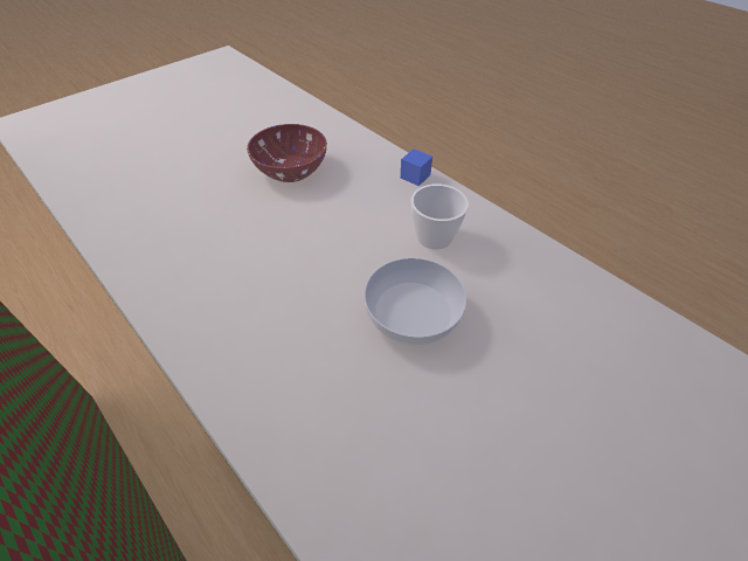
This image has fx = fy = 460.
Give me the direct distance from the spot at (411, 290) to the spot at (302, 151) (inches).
13.6 inches.
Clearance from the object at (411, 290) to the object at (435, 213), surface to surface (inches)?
1.8 inches.
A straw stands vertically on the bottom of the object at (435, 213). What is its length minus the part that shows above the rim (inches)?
2.4 inches.
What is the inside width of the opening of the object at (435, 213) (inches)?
2.7 inches.
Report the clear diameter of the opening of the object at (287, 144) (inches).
4.7 inches.
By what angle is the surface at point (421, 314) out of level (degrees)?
0 deg.
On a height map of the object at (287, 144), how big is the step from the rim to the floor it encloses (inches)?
1.7 inches.
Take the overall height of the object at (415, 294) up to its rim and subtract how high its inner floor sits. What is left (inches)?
1.3 inches.
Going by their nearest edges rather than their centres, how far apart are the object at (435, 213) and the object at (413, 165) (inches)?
3.2 inches.
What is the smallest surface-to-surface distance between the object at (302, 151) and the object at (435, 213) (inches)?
6.9 inches.
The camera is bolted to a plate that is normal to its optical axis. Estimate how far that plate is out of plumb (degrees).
49 deg.
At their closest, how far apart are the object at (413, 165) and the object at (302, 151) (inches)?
4.7 inches.
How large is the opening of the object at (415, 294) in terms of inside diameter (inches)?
4.6 inches.
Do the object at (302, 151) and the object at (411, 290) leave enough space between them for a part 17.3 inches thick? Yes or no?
No.
